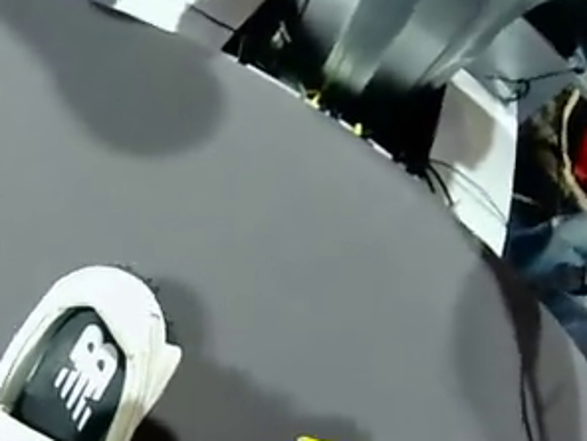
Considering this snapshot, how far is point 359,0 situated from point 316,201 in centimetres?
38.0

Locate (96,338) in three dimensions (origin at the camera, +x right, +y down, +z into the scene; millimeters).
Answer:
(-114, 68, 218)

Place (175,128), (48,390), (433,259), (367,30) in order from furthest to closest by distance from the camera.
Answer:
(367,30) → (433,259) → (175,128) → (48,390)

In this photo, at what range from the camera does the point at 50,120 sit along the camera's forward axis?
30.5cm

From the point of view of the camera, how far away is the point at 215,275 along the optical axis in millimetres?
305

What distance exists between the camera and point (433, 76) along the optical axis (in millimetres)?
694

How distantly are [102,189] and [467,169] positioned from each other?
68.1cm

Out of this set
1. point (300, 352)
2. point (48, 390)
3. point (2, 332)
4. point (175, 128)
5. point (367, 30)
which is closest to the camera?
point (48, 390)

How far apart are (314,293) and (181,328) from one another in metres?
0.107

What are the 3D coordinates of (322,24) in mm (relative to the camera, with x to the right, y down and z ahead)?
(71, -333, 672)

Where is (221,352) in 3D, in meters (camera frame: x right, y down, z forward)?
(-0.050, 0.094, 0.286)

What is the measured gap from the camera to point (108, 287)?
6.61 inches

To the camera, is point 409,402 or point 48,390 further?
point 409,402

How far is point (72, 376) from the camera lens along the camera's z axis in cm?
20.7

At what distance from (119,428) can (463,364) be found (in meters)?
0.311

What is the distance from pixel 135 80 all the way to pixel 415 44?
0.453m

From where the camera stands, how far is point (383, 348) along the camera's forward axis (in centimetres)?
33.2

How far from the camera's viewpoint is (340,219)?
1.179ft

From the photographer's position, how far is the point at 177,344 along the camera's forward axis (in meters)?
0.276

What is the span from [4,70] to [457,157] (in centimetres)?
73.7

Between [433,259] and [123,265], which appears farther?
[433,259]

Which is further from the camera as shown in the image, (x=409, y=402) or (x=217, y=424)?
(x=409, y=402)

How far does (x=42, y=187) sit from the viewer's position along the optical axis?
0.283m
